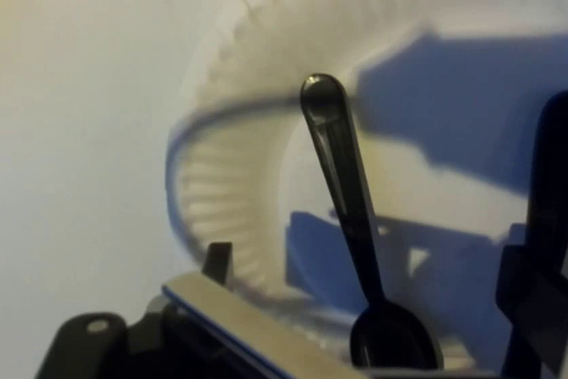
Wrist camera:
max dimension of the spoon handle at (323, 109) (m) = 0.098
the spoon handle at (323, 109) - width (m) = 0.014
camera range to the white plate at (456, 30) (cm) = 16.9
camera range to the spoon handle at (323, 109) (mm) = 186
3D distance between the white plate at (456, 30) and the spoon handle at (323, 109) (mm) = 53
